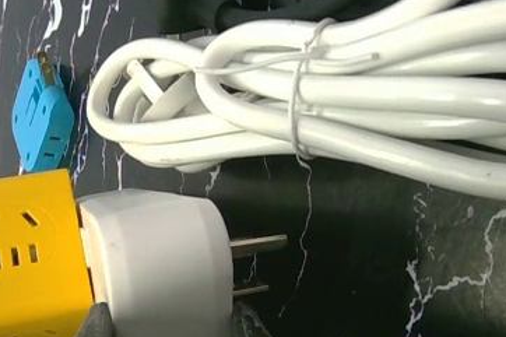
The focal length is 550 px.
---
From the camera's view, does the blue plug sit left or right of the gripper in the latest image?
left
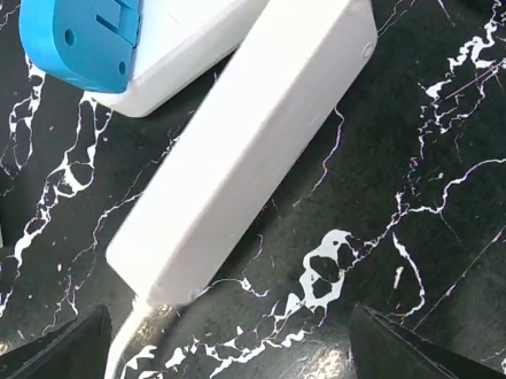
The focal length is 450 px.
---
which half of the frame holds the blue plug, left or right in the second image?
left
